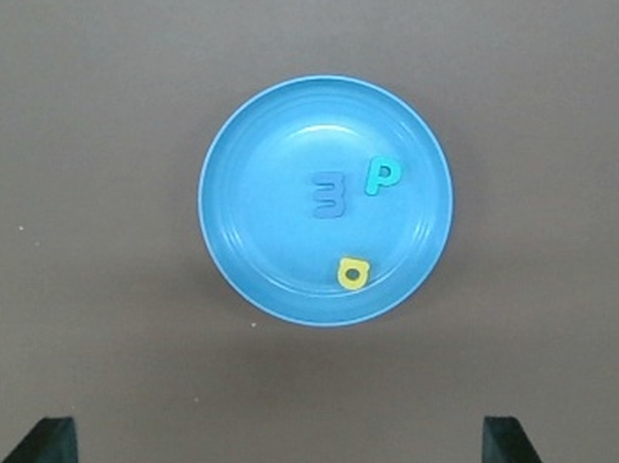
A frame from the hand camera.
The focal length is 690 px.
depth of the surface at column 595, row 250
56.0 cm
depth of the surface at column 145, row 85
54.2 cm
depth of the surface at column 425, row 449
59.1 cm
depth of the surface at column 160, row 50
53.6 cm
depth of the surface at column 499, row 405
58.4 cm
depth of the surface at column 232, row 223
54.9 cm
